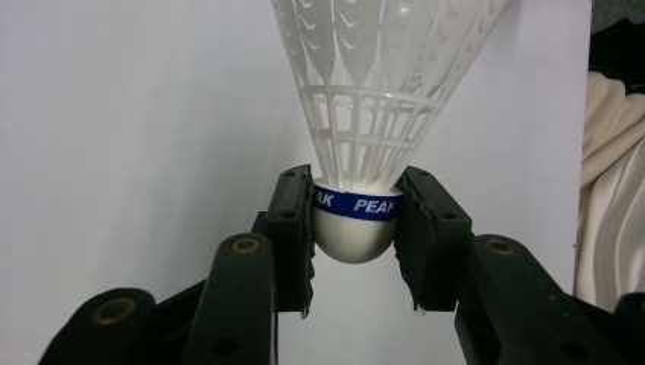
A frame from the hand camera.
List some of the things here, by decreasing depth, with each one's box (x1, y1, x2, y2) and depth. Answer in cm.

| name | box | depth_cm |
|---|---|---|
| beige cloth | [578, 73, 645, 252] | 30.5 |
| beige cloth | [575, 138, 645, 312] | 26.5 |

